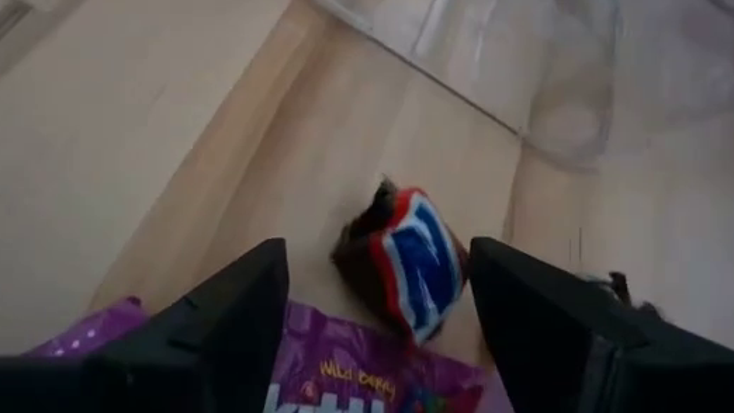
Input: Can I get the width of the brown packet @ (405,269)?
Options: 15 mm | 31 mm
Output: 31 mm
Input: How far does the purple packet @ (356,381) sit from the brown packet @ (405,269)?
Options: 27 mm | 54 mm
Output: 27 mm
